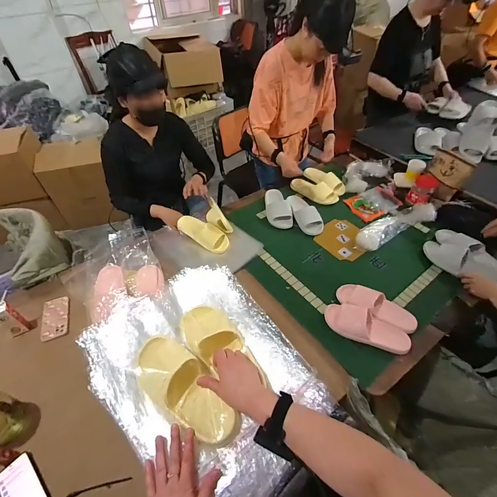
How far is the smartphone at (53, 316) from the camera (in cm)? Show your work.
Edges: (55, 298), (54, 339)
Real size across the view: about 14.4 cm
Size in the image = sqrt((55 - 54)^2 + (339 - 298)^2) = 41 px
Focal length: about 280 px
Distance = focal length * real size / size in the image = 280 * 14.4 / 41 = 98.3 cm
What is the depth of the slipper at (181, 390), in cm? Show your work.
Edges: (144, 344), (227, 439)
Real size across the view: about 24.3 cm
Size in the image = sqrt((227 - 144)^2 + (439 - 344)^2) = 126 px
Distance = focal length * real size / size in the image = 280 * 24.3 / 126 = 54.0 cm
